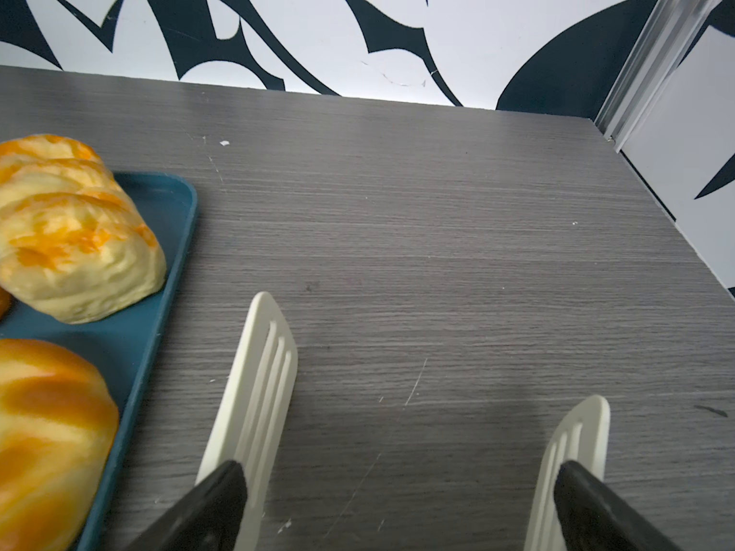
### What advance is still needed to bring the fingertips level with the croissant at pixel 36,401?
1.2 in

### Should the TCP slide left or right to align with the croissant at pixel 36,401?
left

